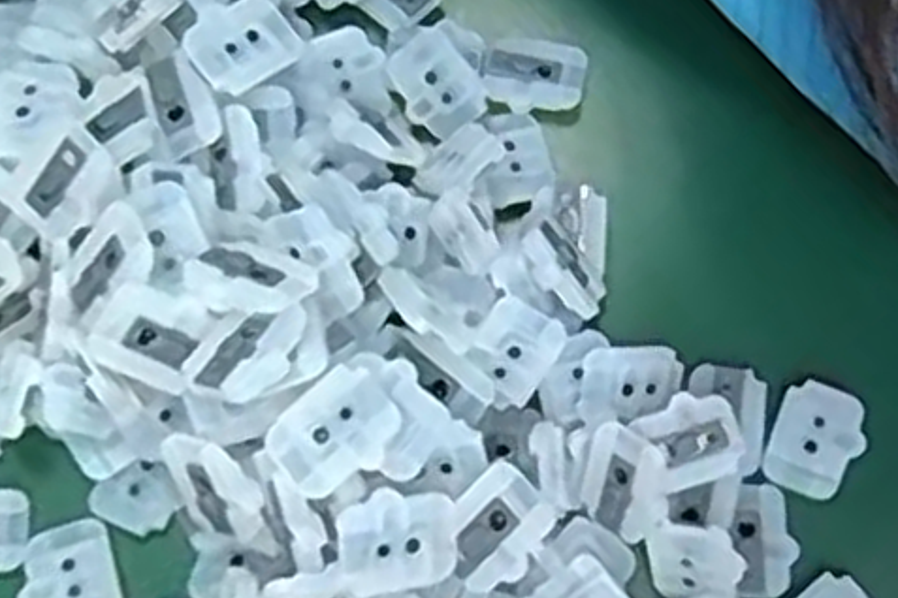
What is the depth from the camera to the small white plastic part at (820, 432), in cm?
25.3
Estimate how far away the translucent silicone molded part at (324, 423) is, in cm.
21.6
